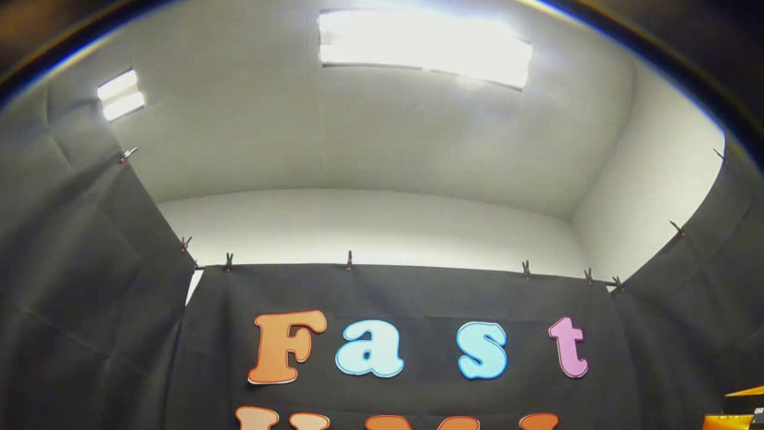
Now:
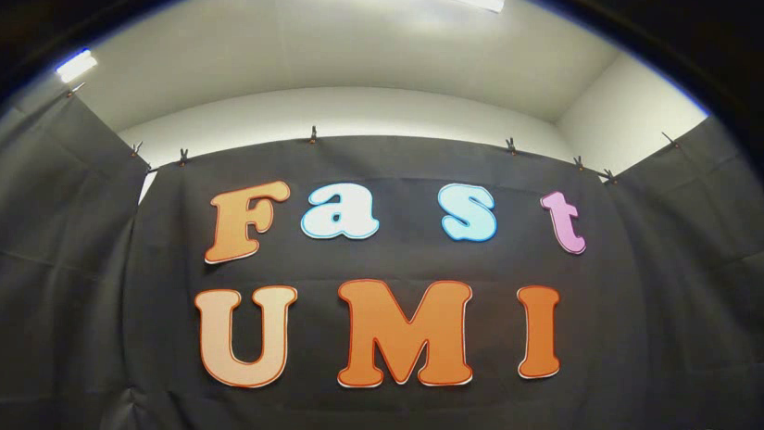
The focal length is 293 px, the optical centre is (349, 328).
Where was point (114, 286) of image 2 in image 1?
[160, 383]
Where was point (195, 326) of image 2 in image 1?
out of view
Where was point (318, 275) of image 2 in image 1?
[348, 407]
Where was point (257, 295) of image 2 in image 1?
[294, 418]
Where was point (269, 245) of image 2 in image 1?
[306, 374]
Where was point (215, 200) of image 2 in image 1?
[258, 320]
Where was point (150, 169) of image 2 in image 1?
[197, 266]
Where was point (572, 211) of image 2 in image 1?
[578, 335]
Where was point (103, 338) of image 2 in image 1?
[146, 428]
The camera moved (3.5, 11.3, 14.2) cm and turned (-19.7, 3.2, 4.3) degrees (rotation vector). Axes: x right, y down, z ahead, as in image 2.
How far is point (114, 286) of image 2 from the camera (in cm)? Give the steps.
In image 1: (160, 383)
Lens distortion: too large to triangulate
Estimated depth ~ 64.2 cm
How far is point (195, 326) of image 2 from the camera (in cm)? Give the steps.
In image 1: out of view, so can't triangulate
Estimated depth ~ 71.2 cm
